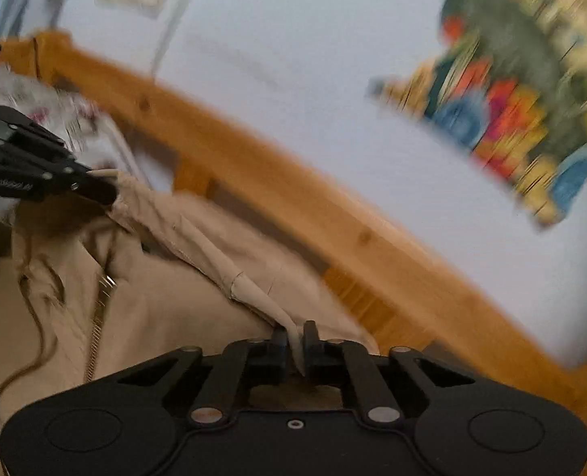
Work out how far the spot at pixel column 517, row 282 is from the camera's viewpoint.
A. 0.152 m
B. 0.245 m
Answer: B.
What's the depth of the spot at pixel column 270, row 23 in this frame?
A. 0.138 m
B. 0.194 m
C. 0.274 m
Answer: C.
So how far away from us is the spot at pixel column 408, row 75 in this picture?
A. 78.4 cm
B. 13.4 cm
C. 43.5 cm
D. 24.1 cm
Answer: D.
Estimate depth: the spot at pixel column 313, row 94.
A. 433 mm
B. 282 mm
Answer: B.
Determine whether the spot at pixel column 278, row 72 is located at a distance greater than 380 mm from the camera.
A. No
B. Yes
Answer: A.
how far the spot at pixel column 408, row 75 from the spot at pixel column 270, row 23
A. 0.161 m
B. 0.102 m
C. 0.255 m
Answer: A.
